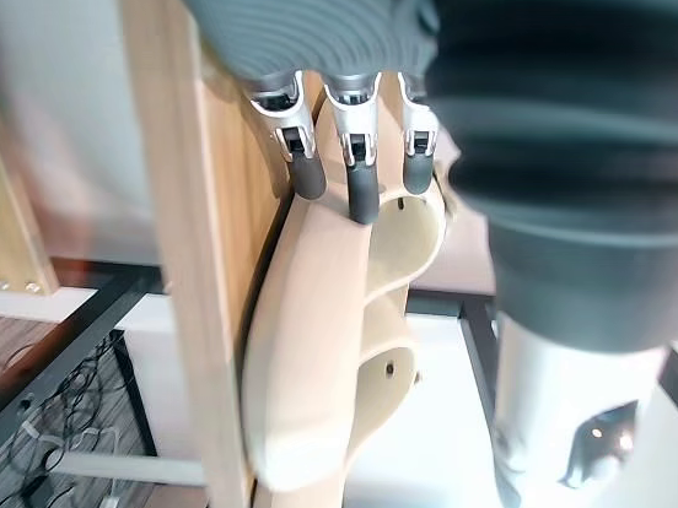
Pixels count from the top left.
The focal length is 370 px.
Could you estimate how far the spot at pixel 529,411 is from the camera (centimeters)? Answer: About 7.3 cm.
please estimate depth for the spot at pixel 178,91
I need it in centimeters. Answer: 7.0 cm, roughly.
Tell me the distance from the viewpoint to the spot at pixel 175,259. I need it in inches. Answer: Close to 3.4 in.
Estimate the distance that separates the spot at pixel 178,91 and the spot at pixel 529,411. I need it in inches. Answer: It's about 3.6 in.
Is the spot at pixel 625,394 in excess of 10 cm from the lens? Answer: nope
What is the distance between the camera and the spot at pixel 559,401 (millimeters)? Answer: The spot at pixel 559,401 sits about 69 mm away.
